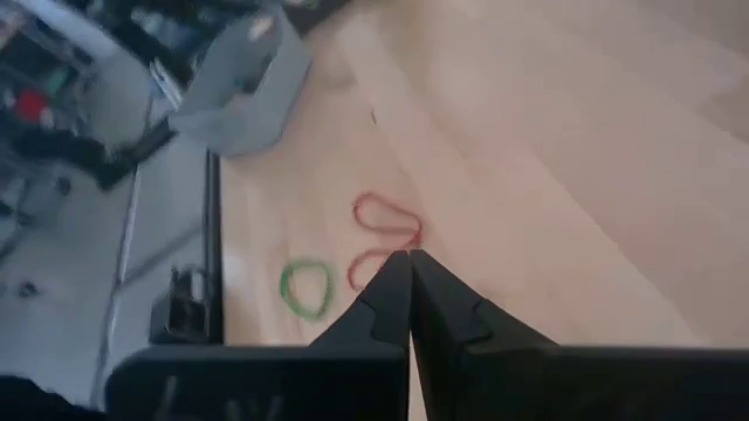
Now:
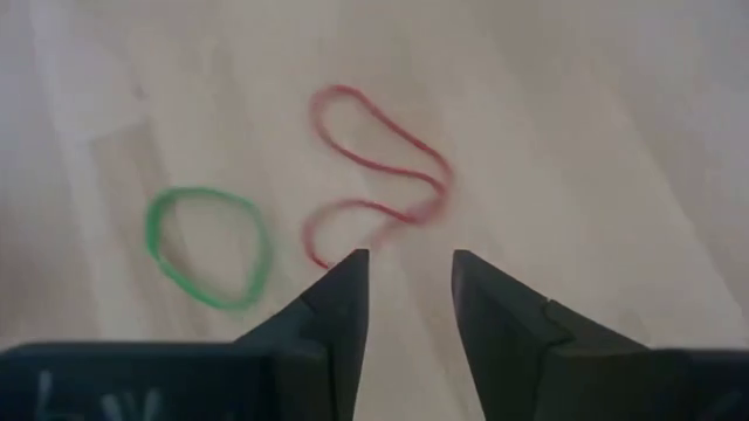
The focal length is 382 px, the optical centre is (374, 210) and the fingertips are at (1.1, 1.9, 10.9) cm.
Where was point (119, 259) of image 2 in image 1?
[270, 302]
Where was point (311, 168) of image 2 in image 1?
[353, 239]
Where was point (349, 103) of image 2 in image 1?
[372, 201]
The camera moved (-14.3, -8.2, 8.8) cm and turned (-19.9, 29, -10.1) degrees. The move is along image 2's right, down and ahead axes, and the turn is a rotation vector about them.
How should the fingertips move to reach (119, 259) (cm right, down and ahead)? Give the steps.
In image 1: (270, 302)
Lens distortion: small
With the camera's turn undone = (270, 302) rotated by (19.9, -29, 10.1) degrees = (-2, 125)
Parallax in y = 125 - 259 = -134 px
Pixels from centre = 125 - 210 = -85 px
Depth = (focal length × move down - pixels from centre × move ahead) / parallax = (382 × (-8.2) - (-85) × 8.8) / (-134) = (-3132.4 - (-748)) / (-134) = -2384.4 / (-134) = 17.8 cm
Right of the camera = (x - centre x) × depth / focal length = (119 - 374) × 17.8 / 382 = -11.9 cm
Down from the camera = (y - centre y) × depth / focal length = (259 - 210) × 17.8 / 382 = 2.3 cm
Offset = (right, down, depth) - fingertips = (-11.9, 2.3, 17.8) - (1.1, 1.9, 10.9) = (-13.0, 0.4, 6.9) cm
Is that point where the fingertips would close? no
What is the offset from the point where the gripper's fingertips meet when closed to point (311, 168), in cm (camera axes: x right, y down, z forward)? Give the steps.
In image 1: (353, 239)
Lens distortion: small
With the camera's turn undone = (353, 239) rotated by (19.9, -29, 10.1) degrees = (134, 68)
Parallax in x = 134 - 311 = -177 px
Pixels from centre = 134 - 374 = -240 px
Depth = (focal length × move right - pixels from centre × move ahead) / parallax = (382 × (-14.3) - (-240) × 8.8) / (-177) = (-5462.6 - (-2112)) / (-177) = -3350.6 / (-177) = 18.9 cm
Right of the camera = (x - centre x) × depth / focal length = (311 - 374) × 18.9 / 382 = -3.1 cm
Down from the camera = (y - centre y) × depth / focal length = (168 - 210) × 18.9 / 382 = -2.1 cm
Offset = (right, down, depth) - fingertips = (-3.1, -2.1, 18.9) - (1.1, 1.9, 10.9) = (-4.2, -4.0, 8.0) cm
Is that point where the fingertips would close? no
